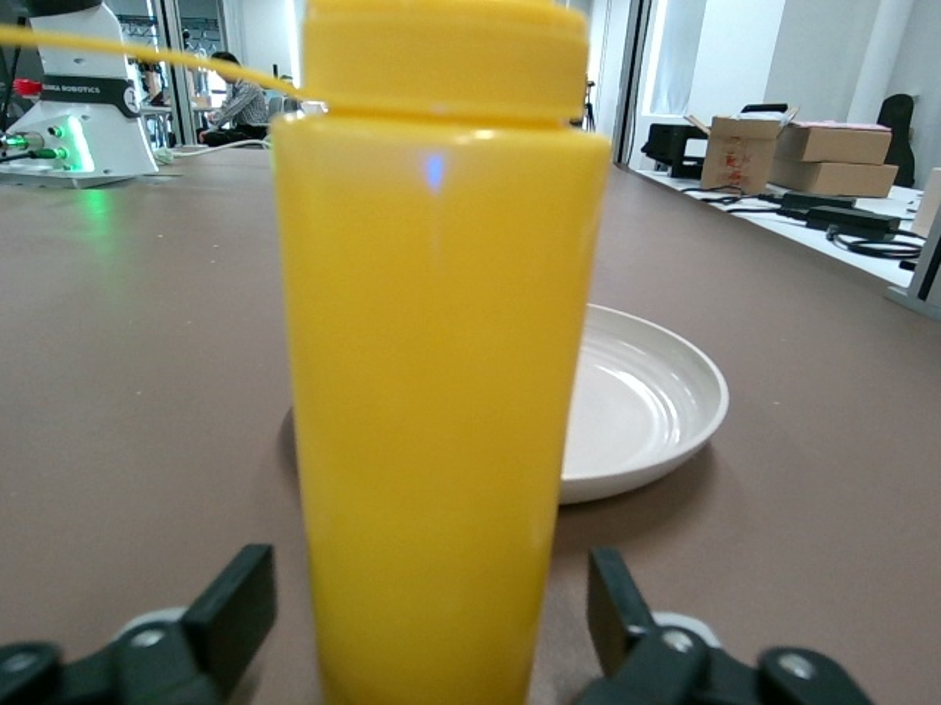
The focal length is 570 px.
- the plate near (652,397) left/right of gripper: right
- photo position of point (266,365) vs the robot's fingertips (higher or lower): higher
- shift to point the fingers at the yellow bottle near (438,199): 0.01 m right, 0.09 m up
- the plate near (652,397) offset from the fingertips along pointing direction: 0.12 m
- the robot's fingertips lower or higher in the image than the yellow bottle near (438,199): lower
